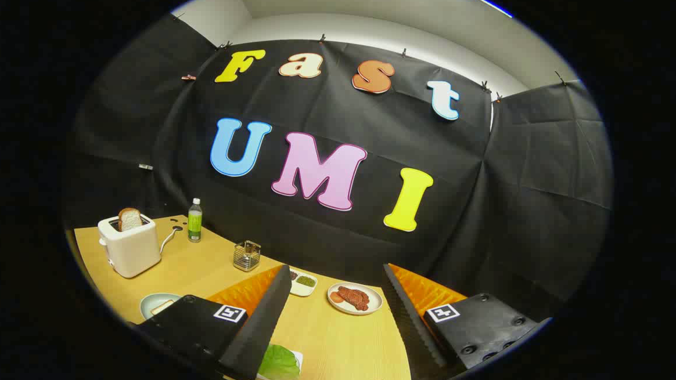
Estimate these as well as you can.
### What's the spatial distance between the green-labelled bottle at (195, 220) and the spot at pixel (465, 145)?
It's about 128.8 centimeters.

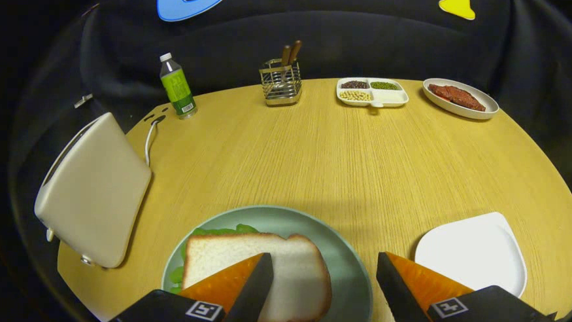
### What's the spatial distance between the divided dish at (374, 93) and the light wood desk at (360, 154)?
It's about 21.1 centimeters.

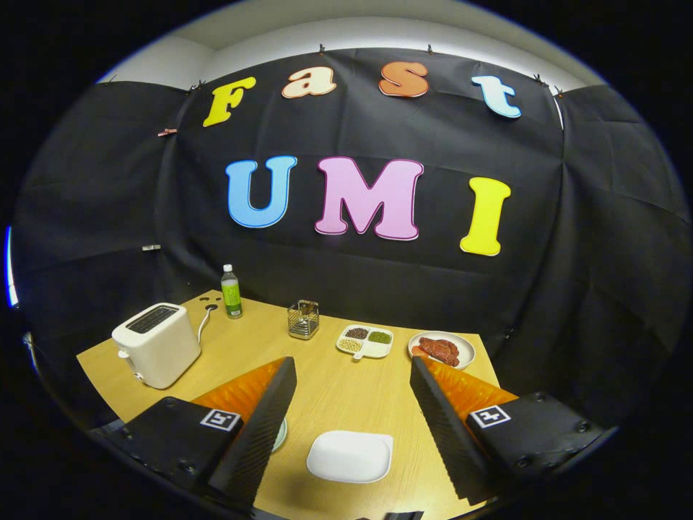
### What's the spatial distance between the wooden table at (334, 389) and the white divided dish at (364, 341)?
It's about 21.1 centimeters.

